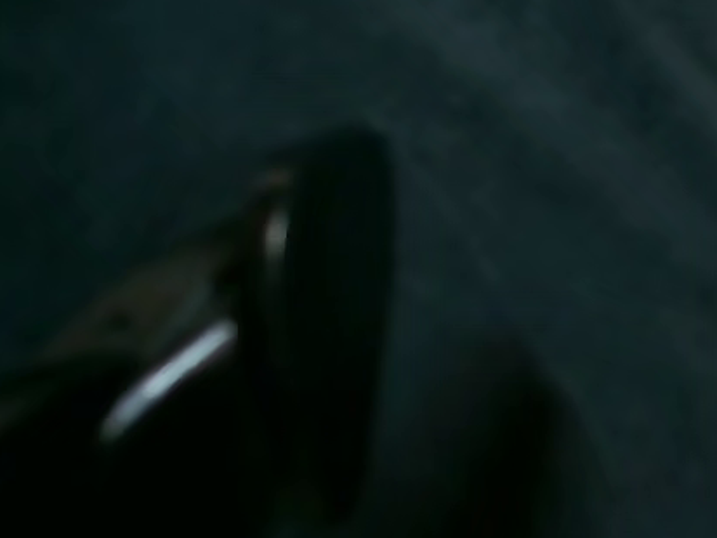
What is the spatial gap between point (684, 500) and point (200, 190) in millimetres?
94

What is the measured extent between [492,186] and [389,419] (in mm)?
41

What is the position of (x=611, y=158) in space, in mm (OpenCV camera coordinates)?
(44, -19, 159)

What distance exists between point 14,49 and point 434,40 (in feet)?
0.20

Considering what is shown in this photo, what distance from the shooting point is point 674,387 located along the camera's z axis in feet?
0.52

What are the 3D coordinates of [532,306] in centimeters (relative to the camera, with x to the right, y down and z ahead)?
(2.9, 0.6, 15.4)

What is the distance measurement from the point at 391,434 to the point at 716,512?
59 millimetres

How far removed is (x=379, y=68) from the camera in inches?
6.03

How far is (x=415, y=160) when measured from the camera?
0.502 ft

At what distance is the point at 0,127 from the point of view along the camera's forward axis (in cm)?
14.3

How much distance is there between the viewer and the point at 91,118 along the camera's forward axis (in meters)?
0.14

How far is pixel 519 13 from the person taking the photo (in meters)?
0.16

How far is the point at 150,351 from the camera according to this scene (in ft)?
0.27

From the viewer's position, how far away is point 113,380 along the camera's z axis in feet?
0.26

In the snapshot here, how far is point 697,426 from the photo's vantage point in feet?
0.52

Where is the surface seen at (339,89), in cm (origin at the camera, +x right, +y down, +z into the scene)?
(-0.2, -2.8, 15.2)
